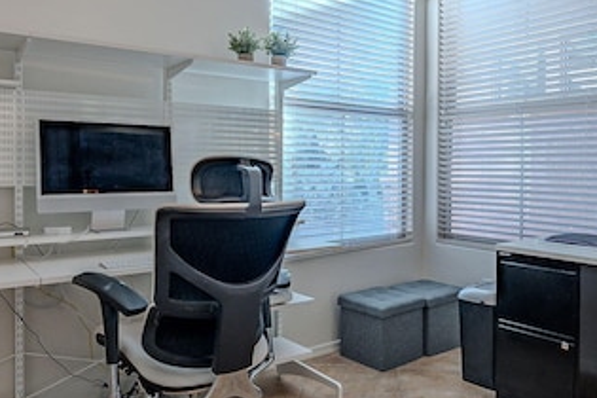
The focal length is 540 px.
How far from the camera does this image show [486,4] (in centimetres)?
353

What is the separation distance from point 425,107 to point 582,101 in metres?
1.19

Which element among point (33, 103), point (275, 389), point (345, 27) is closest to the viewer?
point (33, 103)

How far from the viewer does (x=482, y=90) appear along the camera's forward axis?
11.8 feet

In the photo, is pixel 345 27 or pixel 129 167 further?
pixel 345 27

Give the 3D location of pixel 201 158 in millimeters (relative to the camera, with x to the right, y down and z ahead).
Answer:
(-485, -214, 2764)

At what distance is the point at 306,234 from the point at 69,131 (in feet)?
5.09

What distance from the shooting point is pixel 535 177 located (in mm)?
3307

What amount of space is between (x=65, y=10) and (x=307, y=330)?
88.0 inches

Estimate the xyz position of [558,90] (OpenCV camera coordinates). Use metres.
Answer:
(1.59, -0.67, 3.15)

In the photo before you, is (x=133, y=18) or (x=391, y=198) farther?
(x=391, y=198)

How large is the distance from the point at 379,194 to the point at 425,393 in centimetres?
140

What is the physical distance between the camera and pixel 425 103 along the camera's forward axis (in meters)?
3.97

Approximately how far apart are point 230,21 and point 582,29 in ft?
6.73

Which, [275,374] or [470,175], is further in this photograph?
[470,175]

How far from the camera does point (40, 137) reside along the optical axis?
2.25m

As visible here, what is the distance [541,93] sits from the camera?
10.6 feet

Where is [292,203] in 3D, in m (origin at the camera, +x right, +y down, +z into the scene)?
(-0.01, 0.01, 1.80)

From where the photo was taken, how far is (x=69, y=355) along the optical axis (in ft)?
8.50

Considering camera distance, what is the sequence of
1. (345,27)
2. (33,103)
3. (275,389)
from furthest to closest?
(345,27) > (275,389) > (33,103)

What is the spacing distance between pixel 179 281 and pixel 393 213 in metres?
2.41

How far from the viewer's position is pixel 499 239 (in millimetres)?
3529

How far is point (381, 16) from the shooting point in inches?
146
